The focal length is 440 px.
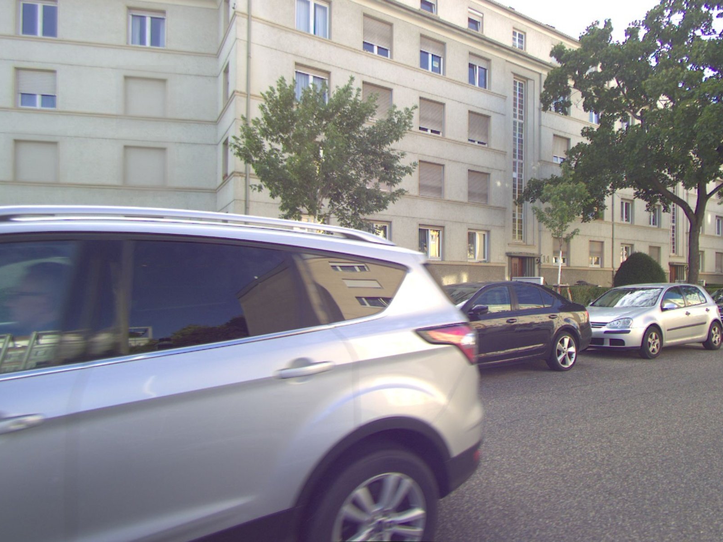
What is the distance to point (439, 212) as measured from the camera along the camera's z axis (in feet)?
73.0

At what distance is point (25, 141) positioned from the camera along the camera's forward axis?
20.2m

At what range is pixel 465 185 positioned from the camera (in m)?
23.3

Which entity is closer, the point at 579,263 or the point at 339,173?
the point at 339,173

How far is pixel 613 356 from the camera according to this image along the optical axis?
26.7 ft

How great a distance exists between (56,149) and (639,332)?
901 inches

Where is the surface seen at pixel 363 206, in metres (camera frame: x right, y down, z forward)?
(0.07, -1.50, 10.81)

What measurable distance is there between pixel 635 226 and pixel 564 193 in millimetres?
20312

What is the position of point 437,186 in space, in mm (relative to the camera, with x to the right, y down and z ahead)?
(3849, -4122, 22407)

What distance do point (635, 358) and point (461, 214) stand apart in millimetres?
15615

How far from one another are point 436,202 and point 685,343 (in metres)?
13.8

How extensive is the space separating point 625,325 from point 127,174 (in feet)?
66.6

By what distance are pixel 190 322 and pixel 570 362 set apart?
658 cm

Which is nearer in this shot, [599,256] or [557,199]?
[557,199]

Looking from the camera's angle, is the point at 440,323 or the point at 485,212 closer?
the point at 440,323

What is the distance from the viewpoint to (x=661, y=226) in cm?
3239

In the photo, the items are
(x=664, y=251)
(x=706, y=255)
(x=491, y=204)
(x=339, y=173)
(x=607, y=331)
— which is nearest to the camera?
(x=607, y=331)

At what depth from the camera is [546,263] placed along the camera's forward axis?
26172mm

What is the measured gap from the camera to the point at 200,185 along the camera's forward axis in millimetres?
20737

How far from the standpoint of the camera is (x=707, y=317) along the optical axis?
9.55m

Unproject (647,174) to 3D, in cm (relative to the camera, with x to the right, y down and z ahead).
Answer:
(1244, -404, 1867)

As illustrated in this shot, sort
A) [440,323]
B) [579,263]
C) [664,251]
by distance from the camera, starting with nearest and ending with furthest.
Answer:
1. [440,323]
2. [579,263]
3. [664,251]

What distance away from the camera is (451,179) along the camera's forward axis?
22.7m
